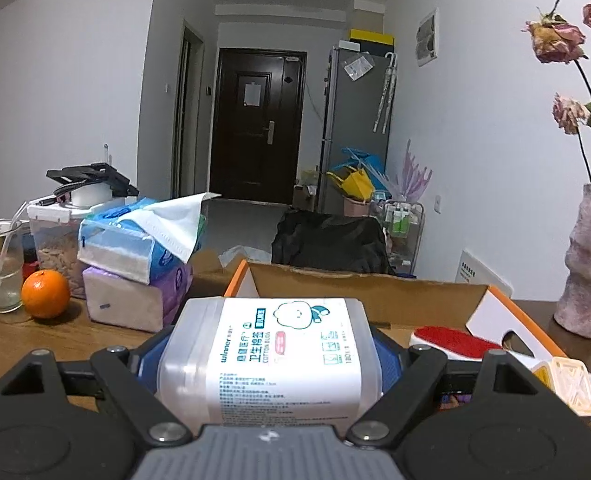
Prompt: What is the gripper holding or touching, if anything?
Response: A clear plastic container with a white label

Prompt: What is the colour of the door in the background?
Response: The door in the background is dark brown.

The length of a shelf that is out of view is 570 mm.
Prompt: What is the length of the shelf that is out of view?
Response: The shelf that is out of view is 570 mm long.

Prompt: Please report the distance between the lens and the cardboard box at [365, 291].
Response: About 416 mm.

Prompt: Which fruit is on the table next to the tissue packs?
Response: An orange is on the table next to the tissue packs.

